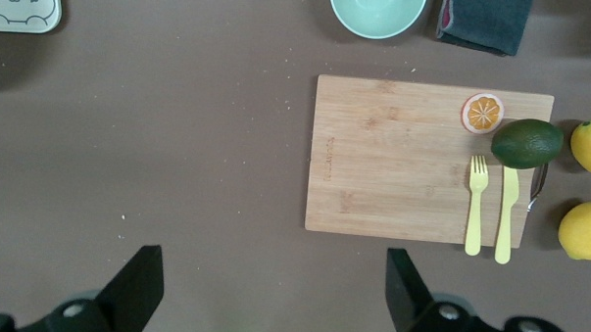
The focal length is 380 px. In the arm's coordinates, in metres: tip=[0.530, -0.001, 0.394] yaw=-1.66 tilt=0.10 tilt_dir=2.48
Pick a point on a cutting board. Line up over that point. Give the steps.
Cutting board: pixel (393, 149)
Spot straight below the gripper: (307, 106)
Error right in the picture ~ 0.123 m
Error up in the picture ~ -0.059 m
Picture right, in the arm's axes = (cos(yaw), sin(yaw)) = (cos(-1.66), sin(-1.66)) = (-0.089, -0.996)
Picture up, in the arm's axes = (-sin(yaw), cos(yaw)) = (0.996, -0.089)
Move = error right * picture right + error up * picture up = 0.123 * (-0.089, -0.996) + (-0.059) * (0.996, -0.089) = (-0.070, -0.117) m
Target = tip + move = (0.530, -0.001) + (-0.070, -0.117) = (0.460, -0.118) m
Distance to move = sqrt((-0.070)**2 + (-0.117)**2) = 0.136 m
Already lined up (within 0.02 m)? 0.136 >= 0.02, so no
